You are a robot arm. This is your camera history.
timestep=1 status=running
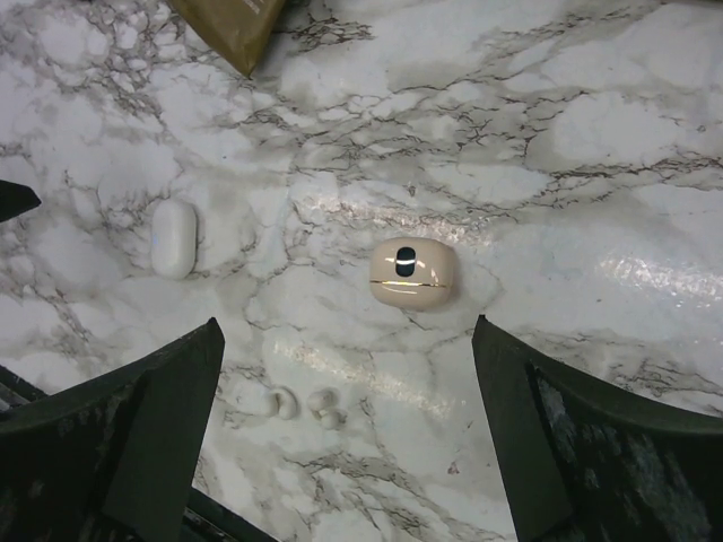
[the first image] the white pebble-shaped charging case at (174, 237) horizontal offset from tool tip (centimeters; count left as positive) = 15
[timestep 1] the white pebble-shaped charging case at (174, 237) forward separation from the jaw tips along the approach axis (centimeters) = 17
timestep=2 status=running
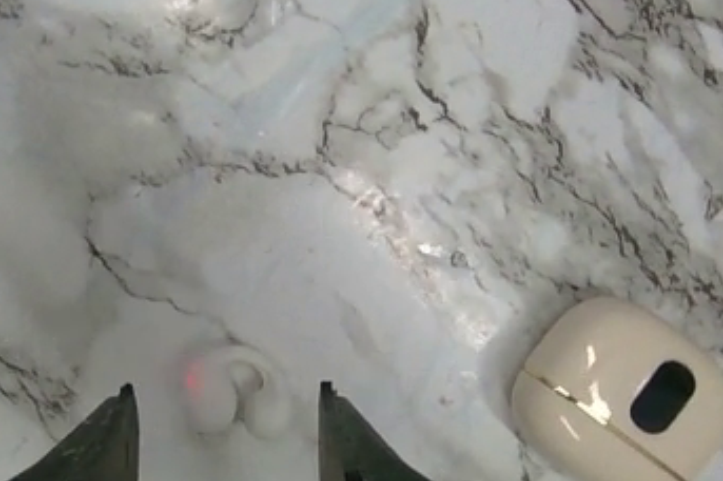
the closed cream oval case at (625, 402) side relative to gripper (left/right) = right
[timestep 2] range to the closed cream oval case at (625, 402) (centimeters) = 20
